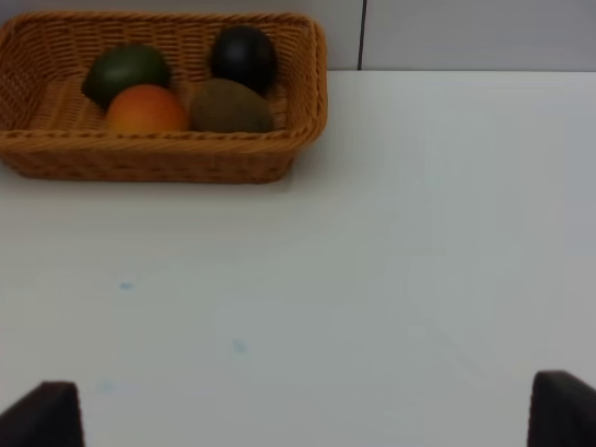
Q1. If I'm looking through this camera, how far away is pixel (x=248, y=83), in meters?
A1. Around 0.535 m.

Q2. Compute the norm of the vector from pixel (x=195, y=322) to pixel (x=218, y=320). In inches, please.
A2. They're about 0.6 in apart.

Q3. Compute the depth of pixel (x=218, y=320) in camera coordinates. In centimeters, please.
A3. Approximately 41.1 cm.

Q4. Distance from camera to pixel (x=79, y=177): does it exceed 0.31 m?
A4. yes

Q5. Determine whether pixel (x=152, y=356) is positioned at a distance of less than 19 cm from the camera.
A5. no

